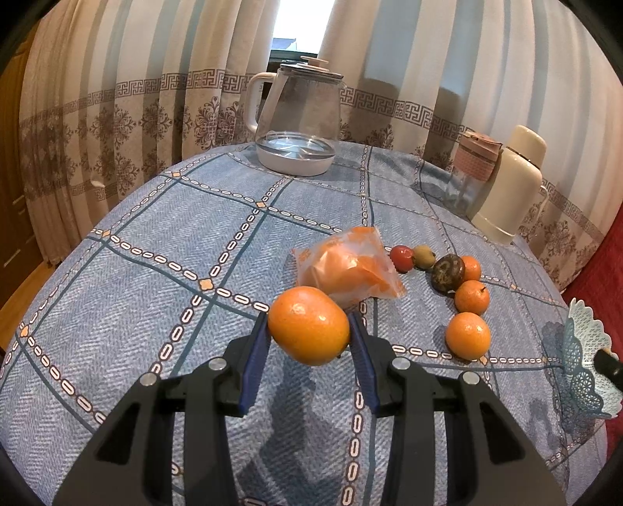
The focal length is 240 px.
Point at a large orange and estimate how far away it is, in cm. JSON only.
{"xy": [308, 325], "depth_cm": 9.7}
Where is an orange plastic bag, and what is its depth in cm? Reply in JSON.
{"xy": [351, 269], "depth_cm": 16.2}
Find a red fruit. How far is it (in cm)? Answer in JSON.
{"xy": [401, 257], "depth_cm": 23.5}
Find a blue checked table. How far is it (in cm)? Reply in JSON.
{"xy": [136, 272], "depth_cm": 15.9}
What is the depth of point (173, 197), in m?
0.240
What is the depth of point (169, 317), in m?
0.143
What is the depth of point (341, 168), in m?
0.452
